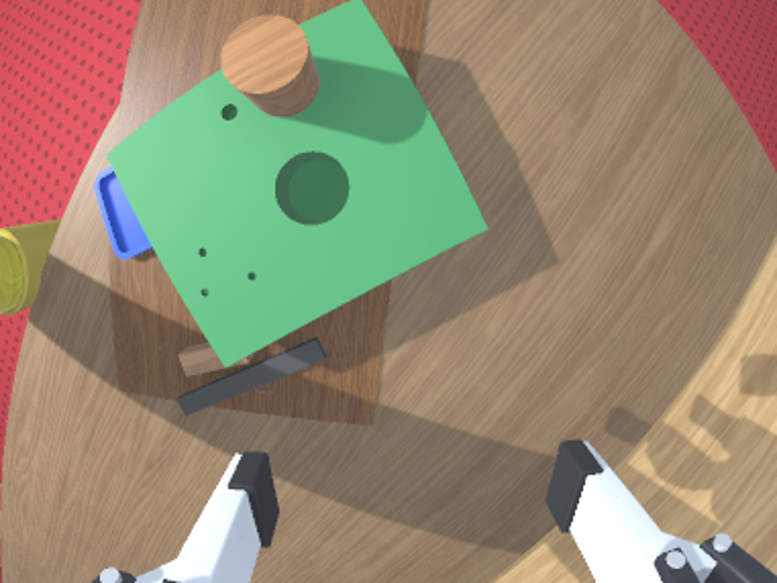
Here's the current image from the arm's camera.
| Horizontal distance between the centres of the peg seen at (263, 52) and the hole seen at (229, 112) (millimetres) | 37 |
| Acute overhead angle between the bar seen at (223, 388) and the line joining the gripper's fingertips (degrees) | 22 |
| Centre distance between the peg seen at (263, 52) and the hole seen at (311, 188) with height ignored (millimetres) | 67 |
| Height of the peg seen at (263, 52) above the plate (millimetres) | 56 |
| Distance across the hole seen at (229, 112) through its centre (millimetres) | 11 |
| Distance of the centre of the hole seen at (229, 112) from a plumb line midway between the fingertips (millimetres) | 167 |
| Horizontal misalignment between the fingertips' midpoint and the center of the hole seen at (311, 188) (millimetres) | 97 |
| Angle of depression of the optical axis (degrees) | 77 |
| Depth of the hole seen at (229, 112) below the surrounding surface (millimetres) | 14 |
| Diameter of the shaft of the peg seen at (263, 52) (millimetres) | 42 |
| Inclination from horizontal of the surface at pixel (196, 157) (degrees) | 0 |
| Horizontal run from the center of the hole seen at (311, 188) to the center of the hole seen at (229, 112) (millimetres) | 72 |
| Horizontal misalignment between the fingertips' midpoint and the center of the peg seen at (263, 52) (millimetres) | 163 |
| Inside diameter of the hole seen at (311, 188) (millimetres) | 45 |
